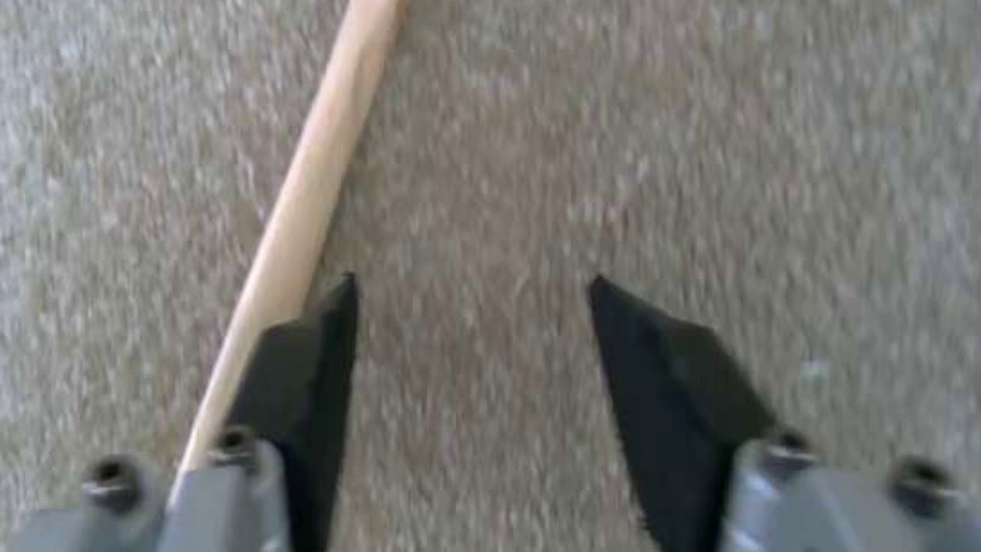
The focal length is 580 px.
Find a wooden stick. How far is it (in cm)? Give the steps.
Position in the image: (290, 250)
Endpoints: (285, 177), (337, 195)
Apparent size = √((337 - 285)² + (195 - 177)²) = 55 px
True size ≈ 1.3 cm
Distance = focal length × true size / apparent size = 580 × 1.3 / 55 = 13.7 cm
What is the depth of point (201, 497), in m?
0.072
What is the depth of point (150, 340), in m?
0.152
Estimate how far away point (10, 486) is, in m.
0.157
